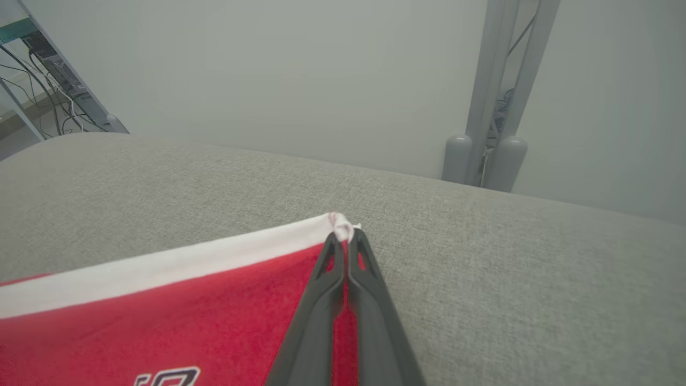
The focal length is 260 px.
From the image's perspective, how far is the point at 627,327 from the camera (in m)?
0.096

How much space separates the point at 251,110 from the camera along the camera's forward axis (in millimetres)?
548

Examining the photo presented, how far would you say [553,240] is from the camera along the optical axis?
13.1cm

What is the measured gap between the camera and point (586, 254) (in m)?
0.123

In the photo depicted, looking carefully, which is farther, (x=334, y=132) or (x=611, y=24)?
(x=334, y=132)

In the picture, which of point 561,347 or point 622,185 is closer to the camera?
point 561,347

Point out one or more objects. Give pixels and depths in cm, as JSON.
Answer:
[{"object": "metal post", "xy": [485, 87], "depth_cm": 35.5}]

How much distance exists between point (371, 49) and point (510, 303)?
15.21 inches

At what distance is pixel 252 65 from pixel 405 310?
50.1cm

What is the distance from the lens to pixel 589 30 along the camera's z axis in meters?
0.273

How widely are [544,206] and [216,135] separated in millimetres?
632

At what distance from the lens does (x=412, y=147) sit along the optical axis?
465mm

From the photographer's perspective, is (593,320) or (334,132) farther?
(334,132)

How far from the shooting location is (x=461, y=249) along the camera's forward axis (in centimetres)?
13.4

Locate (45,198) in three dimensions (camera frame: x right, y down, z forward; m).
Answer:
(-0.293, -0.013, 0.247)

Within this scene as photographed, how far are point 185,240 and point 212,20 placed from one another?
39.9 cm

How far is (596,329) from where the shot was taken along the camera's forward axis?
0.097m

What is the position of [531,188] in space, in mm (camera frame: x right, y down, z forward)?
(311, -38, 427)
